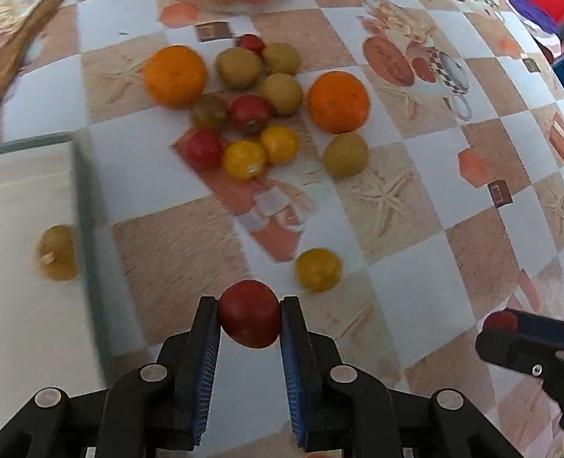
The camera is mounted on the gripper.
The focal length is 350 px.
1. What's the z-distance of pixel 52,170 from the camera, in cm? No need to be exact.
17 centimeters
2. What's the distance from my viewpoint to pixel 423,210, in cm? No need to be exact.
21 centimeters
3. Quick one: depth of pixel 446,331, in cm? No need to be exact.
20 centimeters
